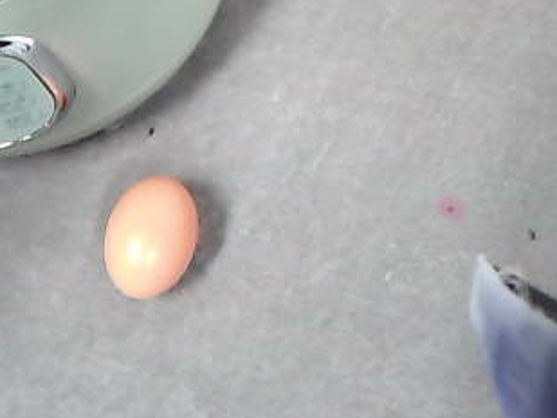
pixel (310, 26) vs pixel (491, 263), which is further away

pixel (310, 26)

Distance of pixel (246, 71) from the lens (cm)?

roughly 43.6 cm

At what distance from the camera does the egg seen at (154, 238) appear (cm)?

roughly 36.7 cm

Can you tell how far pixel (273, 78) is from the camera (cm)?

roughly 43.2 cm

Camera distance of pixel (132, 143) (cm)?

roughly 42.7 cm

